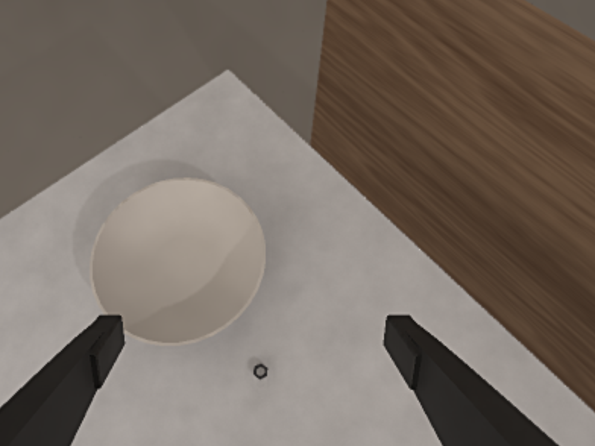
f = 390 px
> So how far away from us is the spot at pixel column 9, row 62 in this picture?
approx. 1.445 m
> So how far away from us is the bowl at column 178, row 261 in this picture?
approx. 0.412 m
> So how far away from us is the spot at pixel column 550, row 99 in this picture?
approx. 0.451 m
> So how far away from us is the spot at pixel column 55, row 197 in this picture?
approx. 0.443 m
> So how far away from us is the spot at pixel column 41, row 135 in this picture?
approx. 1.304 m
